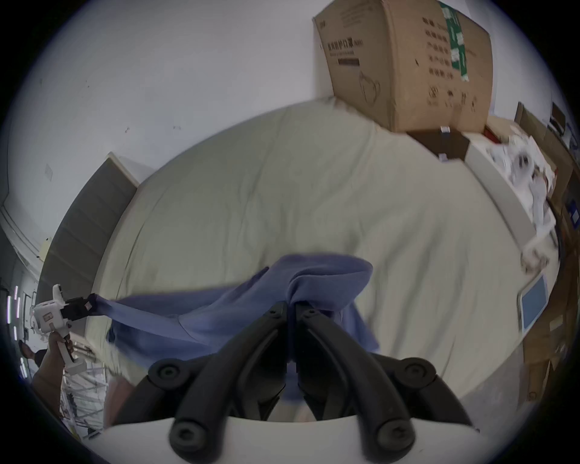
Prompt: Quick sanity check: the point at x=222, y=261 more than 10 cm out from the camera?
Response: yes

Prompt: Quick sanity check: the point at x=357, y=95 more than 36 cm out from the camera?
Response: yes

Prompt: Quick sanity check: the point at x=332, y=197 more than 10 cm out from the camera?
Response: yes

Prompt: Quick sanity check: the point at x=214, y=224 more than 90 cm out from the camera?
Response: no

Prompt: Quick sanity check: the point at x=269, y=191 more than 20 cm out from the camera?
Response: yes

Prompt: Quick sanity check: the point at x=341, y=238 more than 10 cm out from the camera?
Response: yes

